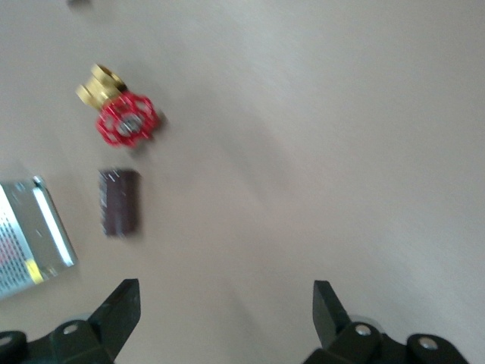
**Question:** If you had to nudge the capacitor out of the gripper's reach, which direction, left or right, in the camera frame would you nudge it?
**Answer:** left

**Question:** If you swept your gaze across the photo from one side edge to the other, which edge, left or right, should you start from to reach the red valve as late as possible?
**Answer:** right

**Question:** Scanning the photo from its left edge to its right, does the centre come after or before the capacitor?
**Answer:** after

**Question:** Measuring x from the photo's centre, increasing to the right, is the red valve's horizontal error negative or positive?
**Answer:** negative

